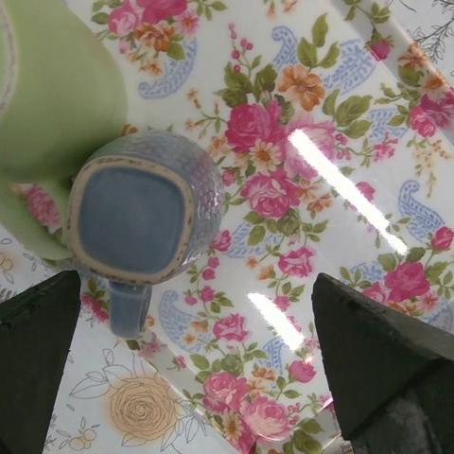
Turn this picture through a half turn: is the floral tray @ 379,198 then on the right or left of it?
Left.

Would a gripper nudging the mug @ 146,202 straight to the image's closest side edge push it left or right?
Left.

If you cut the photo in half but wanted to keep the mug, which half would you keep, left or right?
Left.

